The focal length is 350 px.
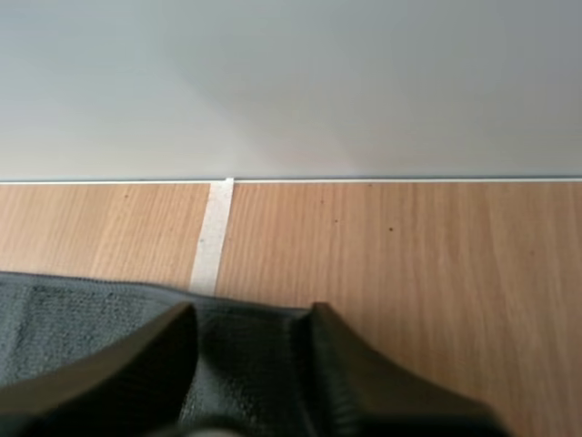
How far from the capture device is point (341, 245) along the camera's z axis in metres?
0.131

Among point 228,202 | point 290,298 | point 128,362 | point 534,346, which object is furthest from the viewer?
point 228,202

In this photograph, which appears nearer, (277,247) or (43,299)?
(277,247)

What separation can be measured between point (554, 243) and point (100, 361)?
131 millimetres

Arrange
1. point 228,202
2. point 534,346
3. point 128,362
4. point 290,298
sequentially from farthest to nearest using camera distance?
point 228,202
point 290,298
point 534,346
point 128,362

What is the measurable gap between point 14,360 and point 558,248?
22.0 centimetres

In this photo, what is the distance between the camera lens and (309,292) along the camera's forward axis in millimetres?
129

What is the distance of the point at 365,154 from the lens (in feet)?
0.411

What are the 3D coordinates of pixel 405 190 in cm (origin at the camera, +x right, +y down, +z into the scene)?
(4.1, -1.1, 13.1)

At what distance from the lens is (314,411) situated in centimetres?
10.7

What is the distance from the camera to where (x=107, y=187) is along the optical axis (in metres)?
0.173

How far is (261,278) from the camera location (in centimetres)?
13.6

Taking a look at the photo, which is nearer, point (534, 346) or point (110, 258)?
point (534, 346)

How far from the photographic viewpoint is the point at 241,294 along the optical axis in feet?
0.446

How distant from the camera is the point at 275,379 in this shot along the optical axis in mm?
112

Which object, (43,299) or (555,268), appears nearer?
(555,268)

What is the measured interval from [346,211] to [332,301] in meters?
0.034

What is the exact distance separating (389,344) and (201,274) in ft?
0.253

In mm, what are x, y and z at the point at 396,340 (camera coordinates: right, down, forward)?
(34, 39, 116)

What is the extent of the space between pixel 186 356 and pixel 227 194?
0.070 meters

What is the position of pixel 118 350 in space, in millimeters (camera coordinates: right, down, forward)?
(-40, 30, 80)

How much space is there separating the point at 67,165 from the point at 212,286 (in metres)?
0.095

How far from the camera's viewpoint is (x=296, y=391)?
0.110 m
